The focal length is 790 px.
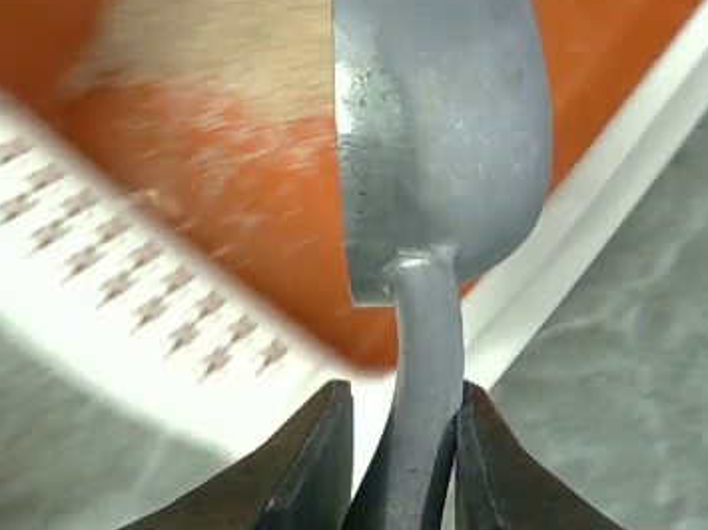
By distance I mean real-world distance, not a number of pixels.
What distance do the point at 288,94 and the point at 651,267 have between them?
23.1 cm

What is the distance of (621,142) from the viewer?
278mm

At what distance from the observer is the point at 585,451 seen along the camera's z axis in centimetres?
44.1

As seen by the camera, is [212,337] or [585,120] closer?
[212,337]

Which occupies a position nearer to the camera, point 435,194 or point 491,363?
point 435,194

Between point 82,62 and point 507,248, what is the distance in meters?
0.325

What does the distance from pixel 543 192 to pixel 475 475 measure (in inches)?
2.87

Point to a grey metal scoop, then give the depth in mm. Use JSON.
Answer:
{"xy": [435, 48], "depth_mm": 136}

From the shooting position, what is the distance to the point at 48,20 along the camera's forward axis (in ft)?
1.209

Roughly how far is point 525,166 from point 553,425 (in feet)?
1.069

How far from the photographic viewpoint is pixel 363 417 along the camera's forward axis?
11.68 inches

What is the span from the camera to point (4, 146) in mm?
315

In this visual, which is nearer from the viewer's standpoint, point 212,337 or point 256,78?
point 212,337

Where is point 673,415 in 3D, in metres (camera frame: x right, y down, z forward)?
(0.190, 0.090, 0.448)

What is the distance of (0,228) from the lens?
312 millimetres

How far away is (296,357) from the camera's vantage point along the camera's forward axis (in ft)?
1.062

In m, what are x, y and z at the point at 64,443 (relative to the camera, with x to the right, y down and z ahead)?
(-0.149, 0.093, 0.416)

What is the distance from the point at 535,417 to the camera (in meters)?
0.440
